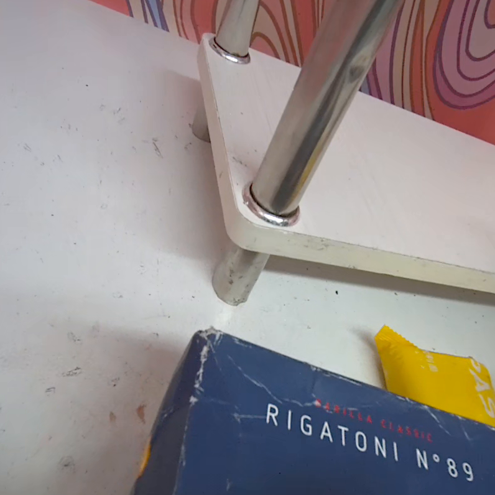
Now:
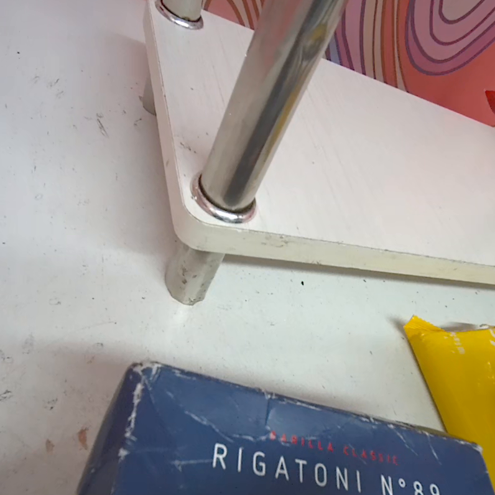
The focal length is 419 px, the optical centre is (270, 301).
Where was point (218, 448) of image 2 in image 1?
[271, 408]
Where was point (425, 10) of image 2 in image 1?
[452, 49]
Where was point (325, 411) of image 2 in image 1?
[364, 387]
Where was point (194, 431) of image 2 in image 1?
[250, 391]
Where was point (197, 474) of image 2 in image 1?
[253, 427]
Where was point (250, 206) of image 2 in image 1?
[294, 212]
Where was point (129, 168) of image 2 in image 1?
[180, 185]
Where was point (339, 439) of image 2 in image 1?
[377, 413]
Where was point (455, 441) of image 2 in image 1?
[486, 427]
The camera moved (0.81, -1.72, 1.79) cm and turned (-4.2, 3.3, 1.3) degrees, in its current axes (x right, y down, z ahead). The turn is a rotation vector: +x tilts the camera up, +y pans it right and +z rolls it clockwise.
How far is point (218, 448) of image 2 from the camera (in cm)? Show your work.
In image 1: (271, 408)
Lens distortion: small, but non-square pixels can throw off triangulation
Depth ≈ 12.1 cm
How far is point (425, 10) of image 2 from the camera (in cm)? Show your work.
In image 1: (452, 49)
Lens distortion: small, but non-square pixels can throw off triangulation
Depth ≈ 51.7 cm
